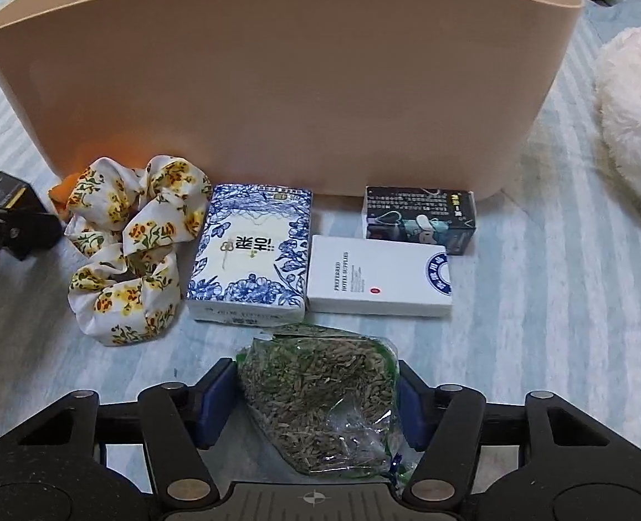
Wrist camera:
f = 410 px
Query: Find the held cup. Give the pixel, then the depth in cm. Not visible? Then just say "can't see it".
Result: can't see it
Query: Check whether the camera can see a floral scrunchie.
Result: Yes
Query: Find a blue-and-white tissue pack. Give the pixel, then the depth in cm. Not visible? Then just say "can't see it".
Result: [252, 256], 16.4 centimeters
Query: Give the pixel coordinates of the tub. Not visible? Then just say "can't see it".
Result: [282, 78]
Query: What distance separates pixel [543, 369] from the camera? Report lengths in cm. Number only.
Result: 15.8
Query: What's the distance from my viewpoint to pixel [419, 135]? Report lengths in cm. Number only.
Result: 16.1
Query: Find a dark small box and give the pixel. Not visible? Then just say "can't see it".
Result: [419, 216]
